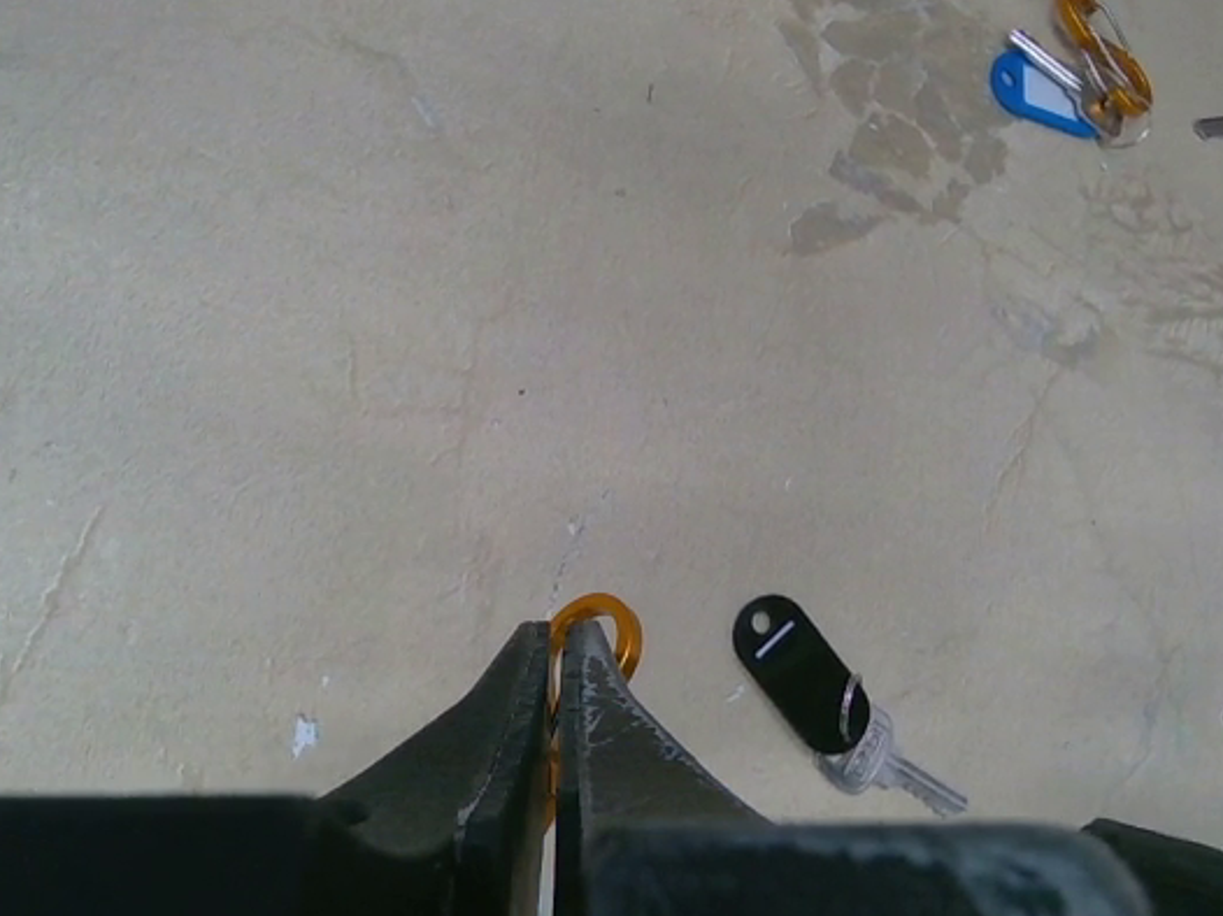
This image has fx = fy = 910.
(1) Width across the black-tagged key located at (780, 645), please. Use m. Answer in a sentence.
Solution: Edge to edge, the black-tagged key located at (780, 645) spans 0.022 metres.
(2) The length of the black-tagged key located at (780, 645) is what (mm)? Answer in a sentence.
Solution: The span of the black-tagged key located at (780, 645) along its longest direction is 47 millimetres.
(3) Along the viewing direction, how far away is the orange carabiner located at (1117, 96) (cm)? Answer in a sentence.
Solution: The distance from the camera to the orange carabiner located at (1117, 96) is 30.3 centimetres.
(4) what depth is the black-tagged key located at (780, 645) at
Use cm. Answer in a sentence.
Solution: In camera coordinates, the black-tagged key located at (780, 645) has a depth of 24.2 centimetres.
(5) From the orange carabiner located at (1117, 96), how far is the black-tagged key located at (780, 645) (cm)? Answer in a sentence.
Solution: The segment joining the orange carabiner located at (1117, 96) and the black-tagged key located at (780, 645) has a length of 22.4 centimetres.
